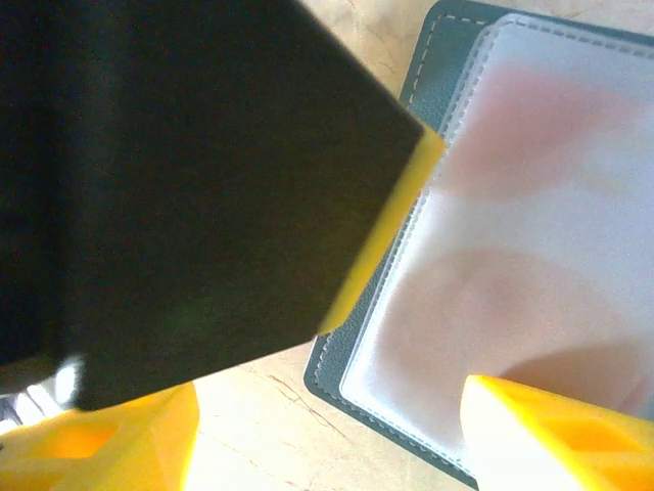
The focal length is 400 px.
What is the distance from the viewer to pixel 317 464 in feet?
0.45

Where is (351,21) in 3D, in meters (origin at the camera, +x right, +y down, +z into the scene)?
(0.007, -0.057, 0.101)

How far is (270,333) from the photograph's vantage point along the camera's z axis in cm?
5.8

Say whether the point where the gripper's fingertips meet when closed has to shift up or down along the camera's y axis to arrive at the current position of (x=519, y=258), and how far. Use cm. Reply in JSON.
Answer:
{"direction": "up", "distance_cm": 3.3}

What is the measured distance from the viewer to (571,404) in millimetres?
74

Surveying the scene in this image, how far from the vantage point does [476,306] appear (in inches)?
3.81

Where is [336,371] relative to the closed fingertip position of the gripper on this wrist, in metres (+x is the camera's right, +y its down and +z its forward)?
(0.003, 0.003, 0.030)

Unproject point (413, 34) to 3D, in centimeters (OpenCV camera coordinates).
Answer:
(2.2, -5.0, 9.4)

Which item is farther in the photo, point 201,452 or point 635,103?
point 201,452

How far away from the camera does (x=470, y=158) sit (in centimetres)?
9.2

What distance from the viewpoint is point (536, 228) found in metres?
0.09

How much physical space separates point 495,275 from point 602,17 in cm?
5.5

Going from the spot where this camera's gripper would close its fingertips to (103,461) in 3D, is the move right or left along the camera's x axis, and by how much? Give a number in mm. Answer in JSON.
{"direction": "left", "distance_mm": 34}

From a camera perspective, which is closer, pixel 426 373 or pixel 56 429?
pixel 56 429

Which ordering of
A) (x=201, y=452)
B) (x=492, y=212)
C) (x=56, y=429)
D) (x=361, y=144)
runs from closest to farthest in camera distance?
1. (x=361, y=144)
2. (x=56, y=429)
3. (x=492, y=212)
4. (x=201, y=452)

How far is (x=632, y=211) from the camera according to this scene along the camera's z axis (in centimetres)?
7.9

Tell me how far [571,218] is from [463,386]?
0.05m

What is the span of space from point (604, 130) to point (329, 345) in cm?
8.6

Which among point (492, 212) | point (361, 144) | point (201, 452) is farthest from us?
point (201, 452)

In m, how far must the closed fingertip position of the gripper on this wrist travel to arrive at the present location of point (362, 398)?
0.03

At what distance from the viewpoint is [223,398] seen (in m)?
0.15

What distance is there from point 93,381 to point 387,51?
0.302 feet

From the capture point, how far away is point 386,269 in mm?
107

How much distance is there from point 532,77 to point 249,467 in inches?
6.19

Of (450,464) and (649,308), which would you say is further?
(450,464)

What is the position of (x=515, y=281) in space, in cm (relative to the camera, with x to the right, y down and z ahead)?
(4.4, 0.8, 9.2)

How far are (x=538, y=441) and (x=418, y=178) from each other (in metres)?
0.05
